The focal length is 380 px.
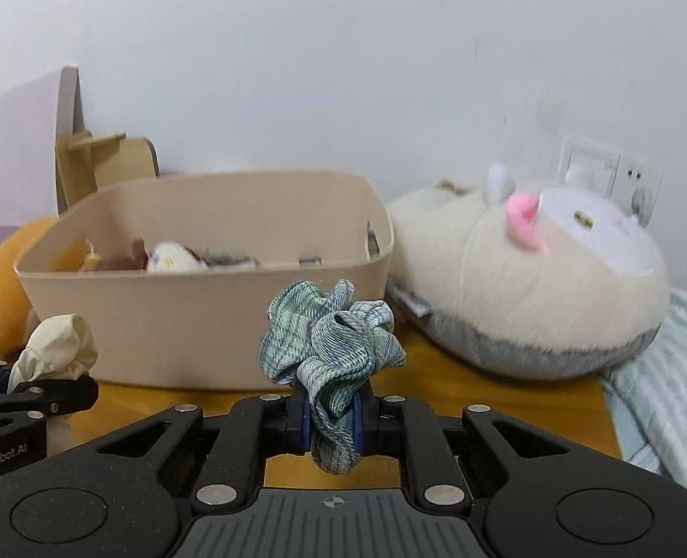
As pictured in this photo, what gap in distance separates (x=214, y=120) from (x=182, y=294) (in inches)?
15.51

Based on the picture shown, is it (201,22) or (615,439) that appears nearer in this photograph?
(615,439)

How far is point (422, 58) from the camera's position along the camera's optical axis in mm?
419

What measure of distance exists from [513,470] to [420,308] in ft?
0.758

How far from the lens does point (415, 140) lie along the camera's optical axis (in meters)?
0.476

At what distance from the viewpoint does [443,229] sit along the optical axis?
293 mm

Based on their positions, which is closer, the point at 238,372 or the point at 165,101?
the point at 238,372

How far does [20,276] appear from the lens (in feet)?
0.671

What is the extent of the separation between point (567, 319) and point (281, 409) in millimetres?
204

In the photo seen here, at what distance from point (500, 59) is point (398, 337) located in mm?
362

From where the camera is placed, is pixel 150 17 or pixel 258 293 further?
pixel 150 17

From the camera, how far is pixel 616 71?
0.359 metres

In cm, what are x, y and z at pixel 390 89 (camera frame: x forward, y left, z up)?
(44.9, -6.0, 24.1)

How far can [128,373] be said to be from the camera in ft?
0.849

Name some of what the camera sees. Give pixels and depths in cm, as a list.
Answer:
- worktop (490,395): 28.6 cm
- green plaid scrunchie (330,350): 11.8 cm

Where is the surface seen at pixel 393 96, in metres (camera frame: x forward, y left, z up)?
(0.453, -0.065, 0.233)

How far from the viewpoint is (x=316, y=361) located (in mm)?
118

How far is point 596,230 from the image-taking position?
0.843ft
